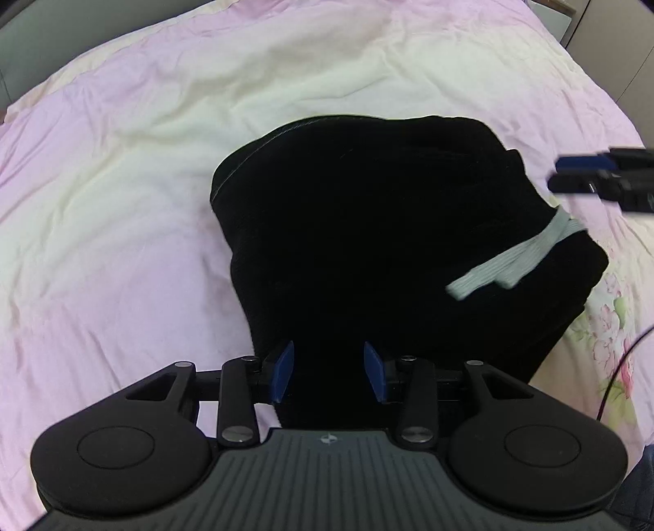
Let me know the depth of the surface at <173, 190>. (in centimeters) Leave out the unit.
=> 26.0
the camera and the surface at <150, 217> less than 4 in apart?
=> No
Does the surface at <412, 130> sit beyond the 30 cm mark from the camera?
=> No
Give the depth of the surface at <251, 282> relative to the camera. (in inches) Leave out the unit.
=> 7.3
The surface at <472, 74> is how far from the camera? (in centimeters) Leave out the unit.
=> 36.9
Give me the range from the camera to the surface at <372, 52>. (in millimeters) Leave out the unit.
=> 350
